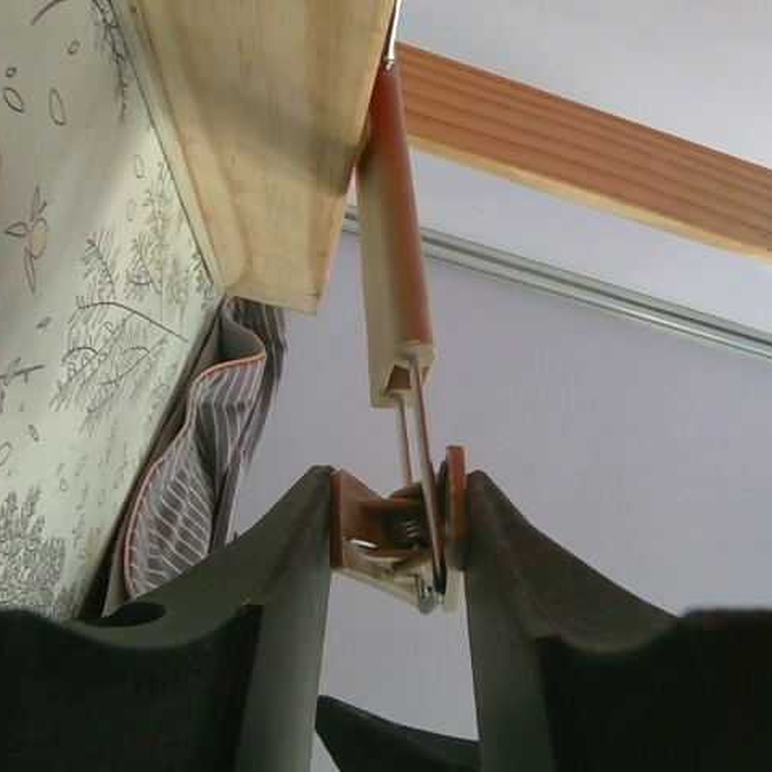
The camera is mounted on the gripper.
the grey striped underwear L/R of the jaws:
left
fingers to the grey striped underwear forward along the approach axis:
7.5 cm
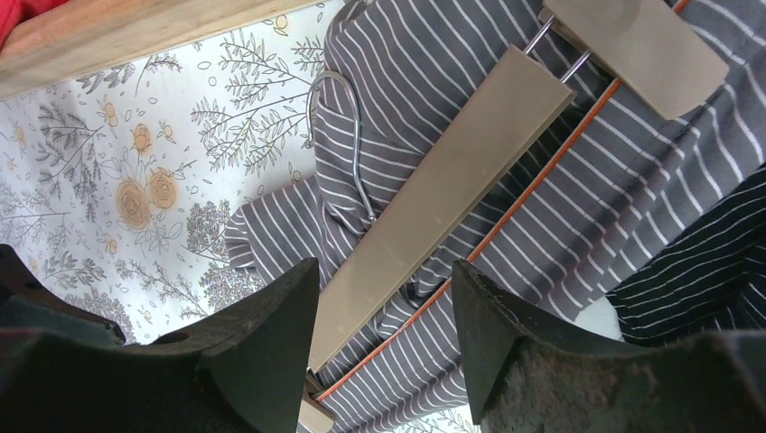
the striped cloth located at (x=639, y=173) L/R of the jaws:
right
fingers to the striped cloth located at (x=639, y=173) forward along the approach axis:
1.2 cm
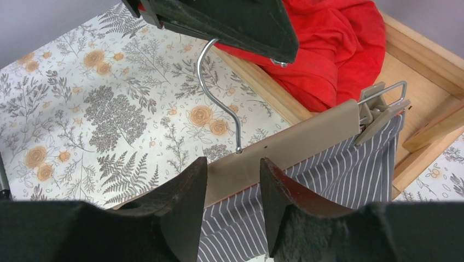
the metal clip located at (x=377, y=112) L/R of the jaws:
right
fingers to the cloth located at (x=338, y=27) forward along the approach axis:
29.4 cm
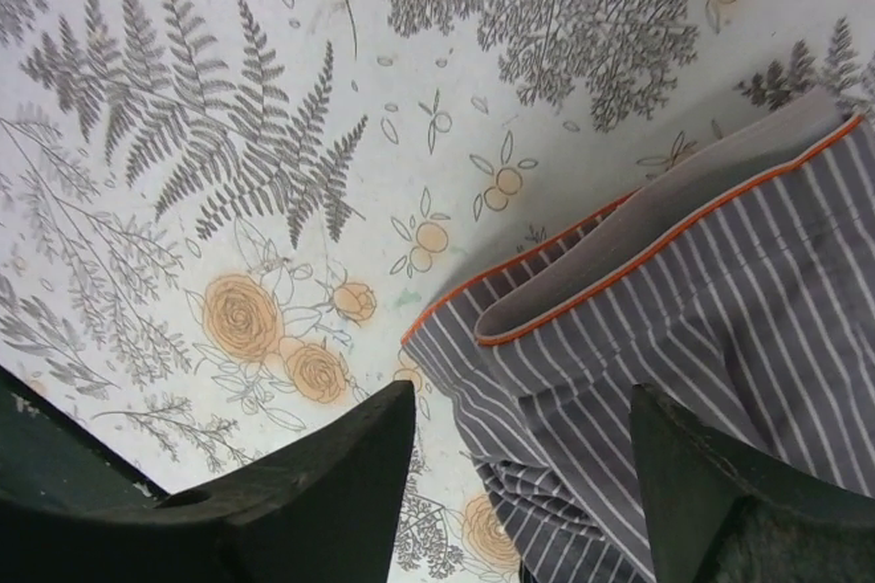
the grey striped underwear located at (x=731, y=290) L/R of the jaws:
right
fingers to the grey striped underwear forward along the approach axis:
3.5 cm
